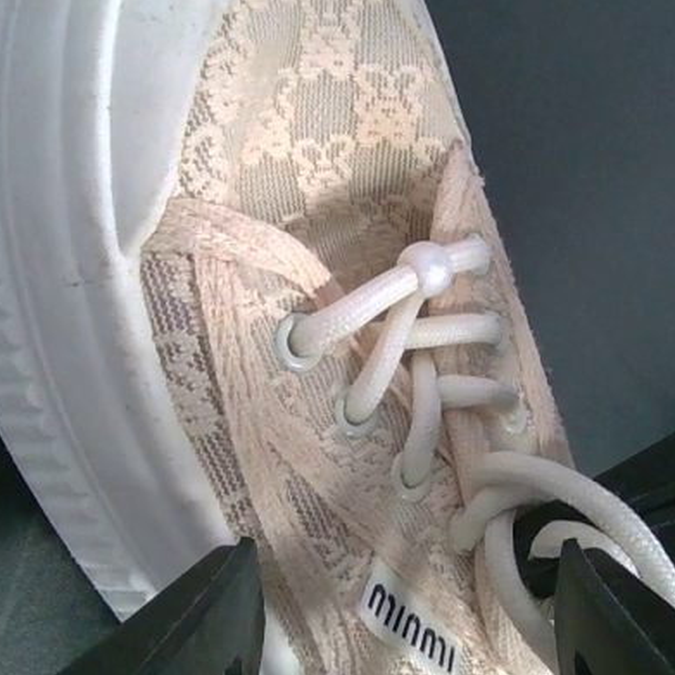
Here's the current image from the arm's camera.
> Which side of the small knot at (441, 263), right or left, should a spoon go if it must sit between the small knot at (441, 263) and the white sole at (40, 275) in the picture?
left
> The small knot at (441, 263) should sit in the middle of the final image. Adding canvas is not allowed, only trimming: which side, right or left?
left
